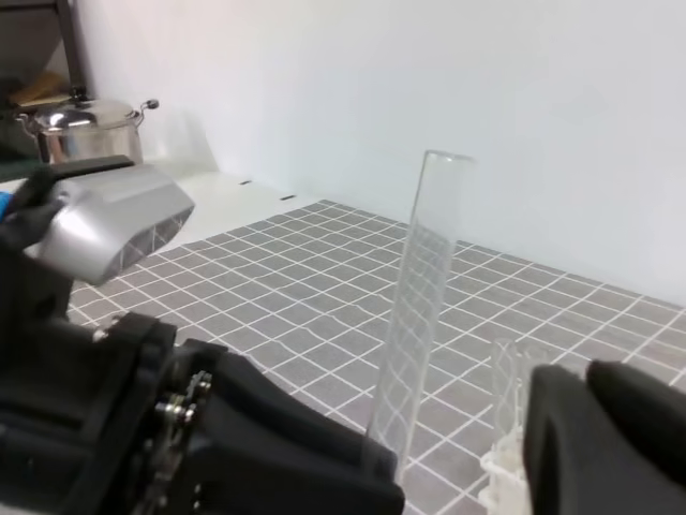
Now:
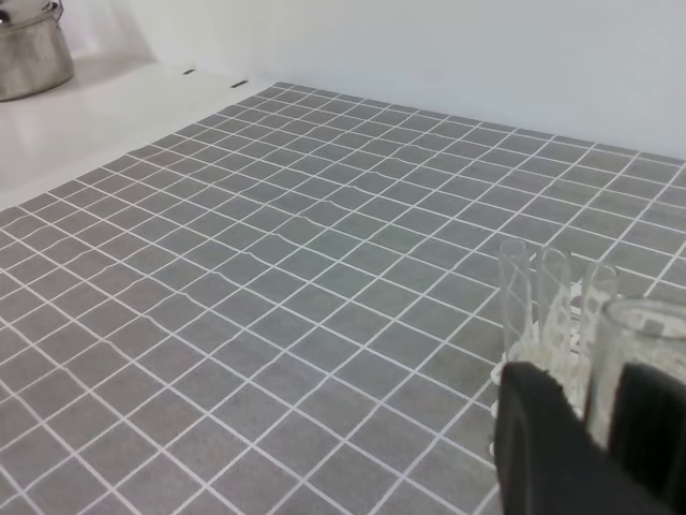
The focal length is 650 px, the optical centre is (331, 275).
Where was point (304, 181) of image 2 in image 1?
[336, 286]
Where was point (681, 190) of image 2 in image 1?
[677, 332]
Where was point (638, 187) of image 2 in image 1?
[638, 325]
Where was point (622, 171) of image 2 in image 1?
[625, 310]
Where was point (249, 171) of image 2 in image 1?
[288, 272]
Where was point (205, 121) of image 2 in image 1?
[253, 225]
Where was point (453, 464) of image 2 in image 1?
out of view
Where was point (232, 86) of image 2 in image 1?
[281, 198]
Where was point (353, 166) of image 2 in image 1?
[381, 278]
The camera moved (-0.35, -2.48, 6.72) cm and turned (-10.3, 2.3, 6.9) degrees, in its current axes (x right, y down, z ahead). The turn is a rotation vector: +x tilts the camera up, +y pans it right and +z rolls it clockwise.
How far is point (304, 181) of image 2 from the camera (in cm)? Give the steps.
In image 1: (336, 286)
Lens distortion: small
With the camera's turn undone = (336, 286) rotated by (10.3, -2.3, -6.9) degrees = (304, 169)
Parallax in y = 169 − 181 = -12 px
Pixels from centre = 169 − 275 = -106 px
Depth = (focal length × move down − pixels from centre × move ahead) / parallax = (650 × (-2.48) − (-106) × 6.72) / (-12) = (-1612 − (-712.32)) / (-12) = -899.68 / (-12) = 75.0 cm
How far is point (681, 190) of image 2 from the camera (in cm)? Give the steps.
In image 1: (677, 332)
Lens distortion: small
With the camera's turn undone = (677, 332) rotated by (10.3, -2.3, -6.9) degrees = (643, 175)
Parallax in x = 643 − 681 = -38 px
Pixels from centre = 643 − 331 = 312 px
Depth = (focal length × move right − pixels from centre × move ahead) / parallax = (650 × (-0.35) − 312 × 6.72) / (-38) = (-227.5 − 2096.64) / (-38) = -2324.14 / (-38) = 61.2 cm
